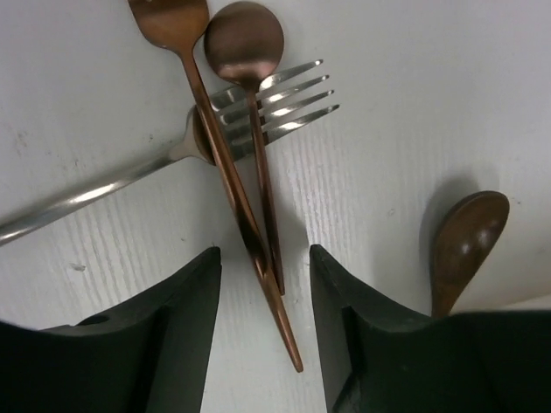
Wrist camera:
Tell me how far into the scene point (180, 73) sits, measured from the camera. [inches] 5.1 inches
Tell me how far into the scene point (392, 307) sits, measured from the camera. [inches] 3.1 inches
Tell me how far into the scene point (343, 231) sits, measured from the camera. [inches] 6.2 inches
Tell me how far into the scene point (63, 114) sits, measured from the camera. [inches] 5.0 inches
Tell me how far into the scene point (236, 247) sits, measured from the camera. [inches] 6.0 inches
Tell me how far into the scene point (240, 103) sits, measured from the camera. [inches] 5.3 inches
